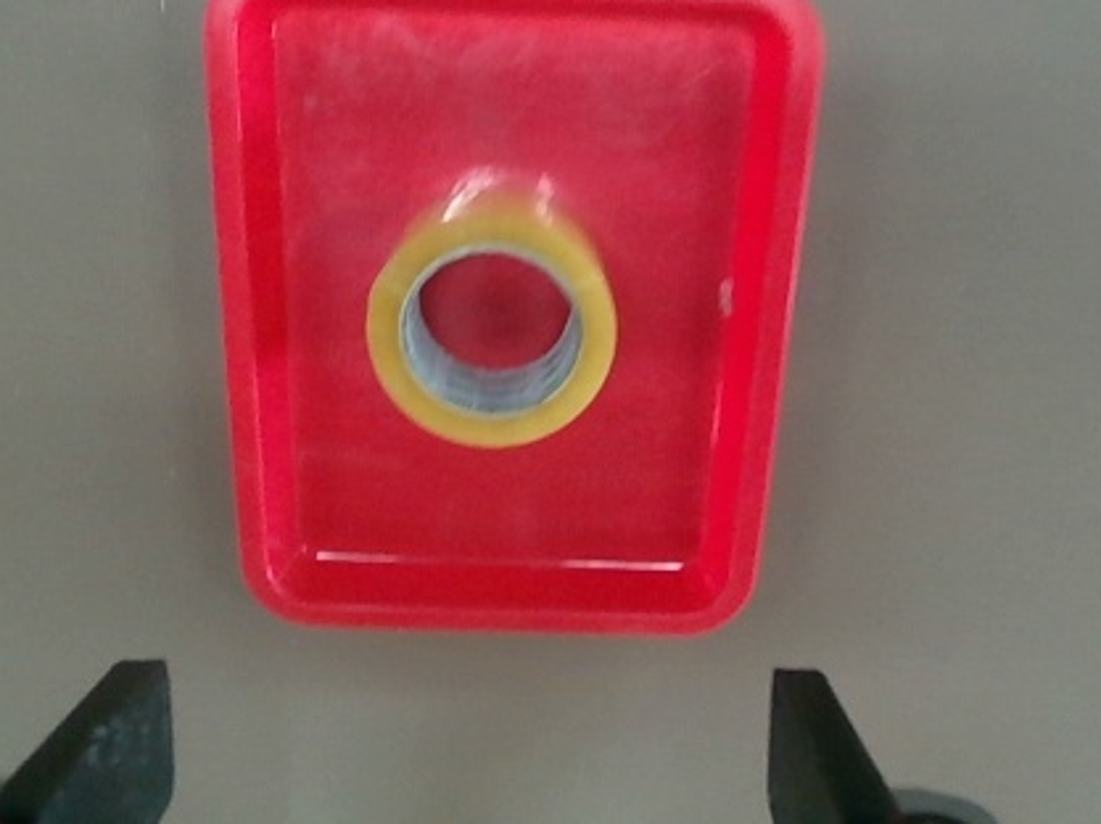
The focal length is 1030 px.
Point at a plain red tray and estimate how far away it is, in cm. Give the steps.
Pixel: (642, 93)
Endpoints: (222, 282), (789, 307)
Span in pixels = sqrt((789 - 222)^2 + (307 - 282)^2) = 568 px
Physical span ≈ 26.6 cm
Depth = focal length * physical span / span in pixels = 1030 * 26.6 / 568 = 48.2 cm
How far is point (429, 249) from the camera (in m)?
0.446
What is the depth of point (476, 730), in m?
0.595
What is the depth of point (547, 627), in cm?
53.8
